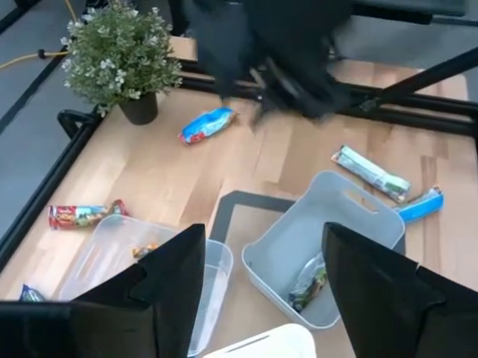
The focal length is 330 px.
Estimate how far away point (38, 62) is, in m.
2.30
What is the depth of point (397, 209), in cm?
51.5
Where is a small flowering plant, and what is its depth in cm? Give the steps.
Position in the image: (120, 67)
Edge pixels: (67, 73), (169, 34)
Size in pixels = √((169 − 67)² + (73 − 34)²) = 109 px
True size ≈ 18.4 cm
Distance from the camera = focal length × true size ÷ size in pixels = 330 × 18.4 ÷ 109 = 55.7 cm
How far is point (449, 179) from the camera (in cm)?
55.9
